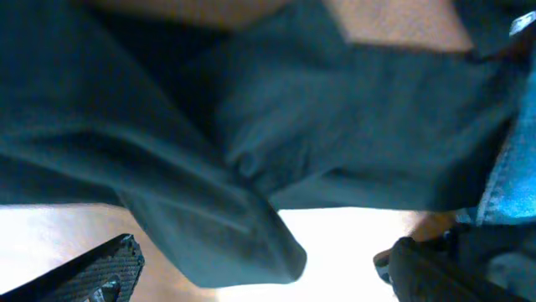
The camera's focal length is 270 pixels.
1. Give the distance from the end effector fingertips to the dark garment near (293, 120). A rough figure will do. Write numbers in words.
sixteen centimetres
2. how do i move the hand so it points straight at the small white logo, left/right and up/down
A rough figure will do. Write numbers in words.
twenty centimetres right, then seven centimetres up
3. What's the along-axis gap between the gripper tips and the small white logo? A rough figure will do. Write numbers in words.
sixteen centimetres
